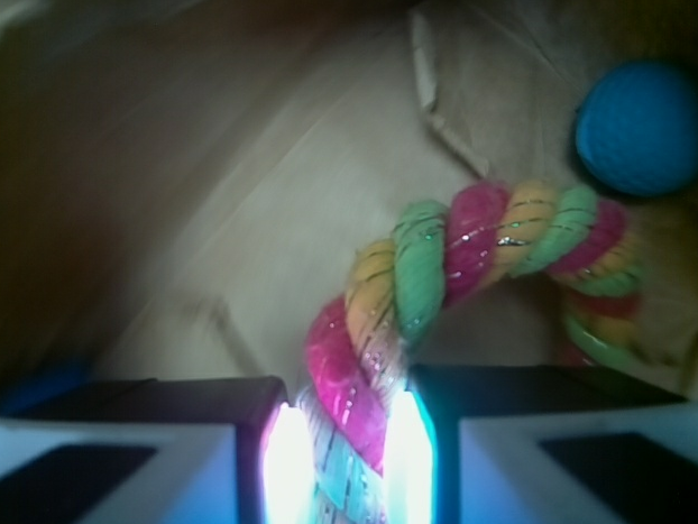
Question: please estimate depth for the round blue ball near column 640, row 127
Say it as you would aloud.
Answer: Ten centimetres

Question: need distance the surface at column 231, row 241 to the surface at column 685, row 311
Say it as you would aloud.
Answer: Sixteen centimetres

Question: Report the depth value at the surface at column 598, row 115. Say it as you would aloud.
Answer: Ten centimetres

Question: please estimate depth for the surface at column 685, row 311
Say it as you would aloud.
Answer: Twelve centimetres

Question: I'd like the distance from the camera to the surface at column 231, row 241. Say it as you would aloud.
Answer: Thirteen centimetres

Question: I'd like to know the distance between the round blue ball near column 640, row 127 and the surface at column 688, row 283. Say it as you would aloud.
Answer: Six centimetres

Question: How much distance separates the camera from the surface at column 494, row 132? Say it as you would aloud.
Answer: Twelve centimetres

